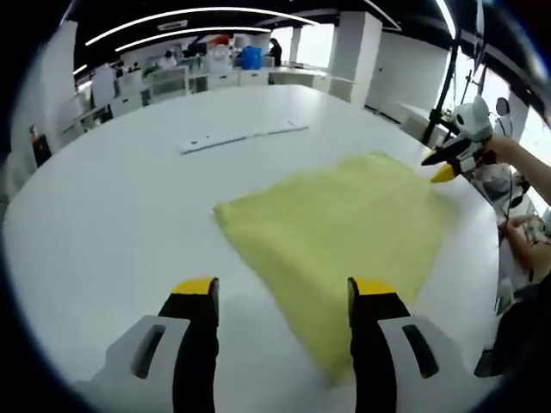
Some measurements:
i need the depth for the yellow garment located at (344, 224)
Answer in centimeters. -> about 20.1 centimeters
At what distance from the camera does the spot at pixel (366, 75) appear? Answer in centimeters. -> about 313.6 centimeters
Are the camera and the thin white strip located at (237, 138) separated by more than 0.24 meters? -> yes
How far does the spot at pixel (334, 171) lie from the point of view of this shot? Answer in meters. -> about 0.276 meters
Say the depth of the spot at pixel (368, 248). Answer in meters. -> about 0.180 meters
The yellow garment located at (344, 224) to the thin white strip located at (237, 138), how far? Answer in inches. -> about 10.1 inches
